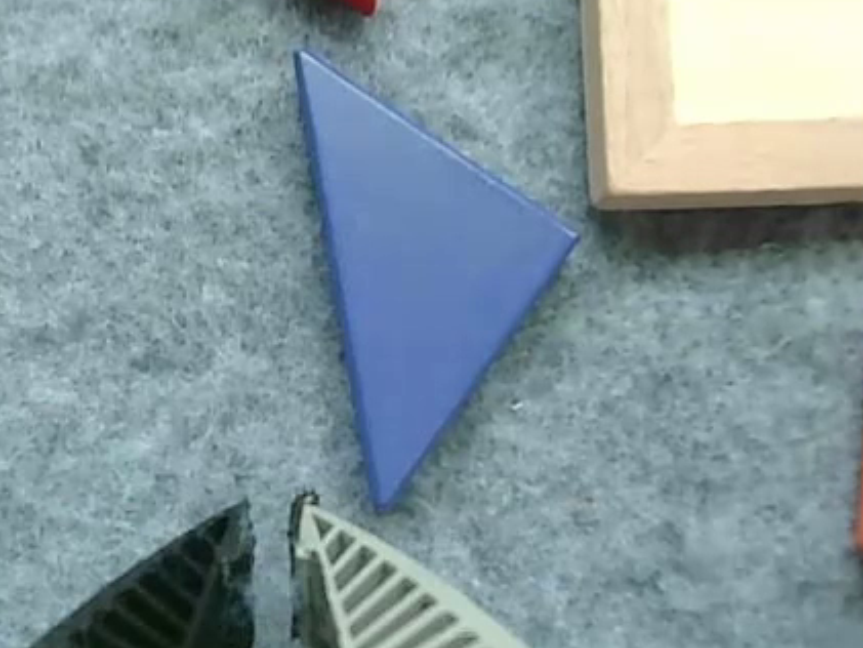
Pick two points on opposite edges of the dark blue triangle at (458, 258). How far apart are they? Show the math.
Real span: about 3.3 cm
Edges: (332, 282), (576, 237)
Span in pixels = sqrt((576 - 332)^2 + (282 - 237)^2) = 248 px
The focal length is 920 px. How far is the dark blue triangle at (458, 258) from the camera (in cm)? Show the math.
Distance from the camera = focal length * real span / span in pixels = 920 * 3.3 / 248 = 12.2 cm
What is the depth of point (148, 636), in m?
0.101
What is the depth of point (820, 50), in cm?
13.2
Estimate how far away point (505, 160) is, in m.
0.135
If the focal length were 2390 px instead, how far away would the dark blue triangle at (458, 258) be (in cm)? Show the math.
Distance from the camera = focal length * real span / span in pixels = 2390 * 3.3 / 248 = 31.8 cm
